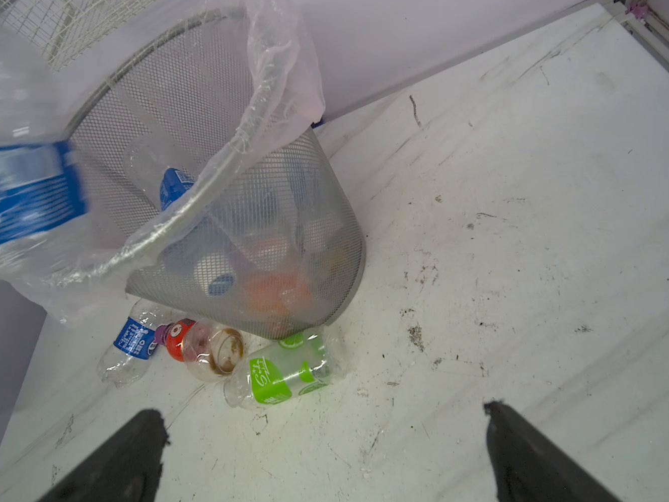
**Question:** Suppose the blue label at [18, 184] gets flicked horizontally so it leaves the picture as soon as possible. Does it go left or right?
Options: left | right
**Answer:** left

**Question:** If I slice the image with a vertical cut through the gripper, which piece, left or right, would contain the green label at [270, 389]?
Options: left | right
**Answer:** left

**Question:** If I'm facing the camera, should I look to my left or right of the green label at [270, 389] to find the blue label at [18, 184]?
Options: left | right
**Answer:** right

